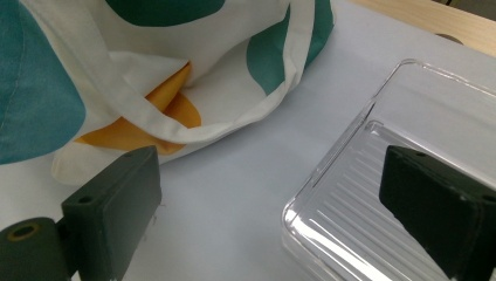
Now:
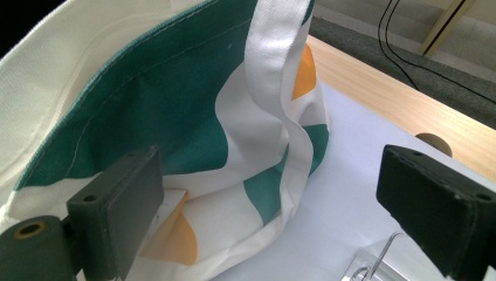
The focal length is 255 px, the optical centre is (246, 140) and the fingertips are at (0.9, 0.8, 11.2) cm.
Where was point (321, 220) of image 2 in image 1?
[326, 100]
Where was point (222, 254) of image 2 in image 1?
[226, 123]
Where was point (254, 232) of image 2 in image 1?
[257, 103]
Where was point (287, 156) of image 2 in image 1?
[289, 17]
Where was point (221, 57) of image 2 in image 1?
out of view
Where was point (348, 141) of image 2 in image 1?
[353, 37]
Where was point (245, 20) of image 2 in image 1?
out of view
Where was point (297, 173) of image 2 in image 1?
[300, 39]
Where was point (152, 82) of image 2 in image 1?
out of view
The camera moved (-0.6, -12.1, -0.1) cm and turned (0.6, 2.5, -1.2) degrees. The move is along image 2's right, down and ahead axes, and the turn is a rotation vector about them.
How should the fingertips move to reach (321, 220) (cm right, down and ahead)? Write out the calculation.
In image 1: (326, 100)
Lens distortion: small
With the camera's turn undone = (326, 100) rotated by (-0.6, -2.5, 1.2) degrees = (315, 105)
Parallax in y = 105 - 220 = -115 px
Pixels from centre = 105 - 140 = -35 px
Depth = (focal length × move down - pixels from centre × move ahead) / parallax = (255 × (-12.1) - (-35) × (-0.1)) / (-115) = (-3085.5 - 3.5) / (-115) = -3089 / (-115) = 26.9 cm
Right of the camera = (x - centre x) × depth / focal length = (321 - 246) × 26.9 / 255 = 7.9 cm
Down from the camera = (y - centre y) × depth / focal length = (220 - 140) × 26.9 / 255 = 8.4 cm
From the fingertips = (right, down, depth) - fingertips = (7.9, 8.4, 26.9) - (0.9, 0.8, 11.2) = (7.0, 7.6, 15.7) cm
Is that point where the fingertips would close? no
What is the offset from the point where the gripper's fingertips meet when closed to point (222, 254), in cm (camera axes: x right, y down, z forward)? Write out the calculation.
In image 1: (226, 123)
Lens distortion: small
With the camera's turn undone = (226, 123) rotated by (-0.6, -2.5, 1.2) degrees = (215, 125)
Parallax in y = 125 - 254 = -129 px
Pixels from centre = 125 - 140 = -15 px
Depth = (focal length × move down - pixels from centre × move ahead) / parallax = (255 × (-12.1) - (-15) × (-0.1)) / (-129) = (-3085.5 - 1.5) / (-129) = -3087 / (-129) = 23.9 cm
Right of the camera = (x - centre x) × depth / focal length = (222 - 246) × 23.9 / 255 = -2.2 cm
Down from the camera = (y - centre y) × depth / focal length = (254 - 140) × 23.9 / 255 = 10.7 cm
From the fingertips = (right, down, depth) - fingertips = (-2.2, 10.7, 23.9) - (0.9, 0.8, 11.2) = (-3.1, 9.9, 12.7) cm
Is that point where the fingertips would close? no
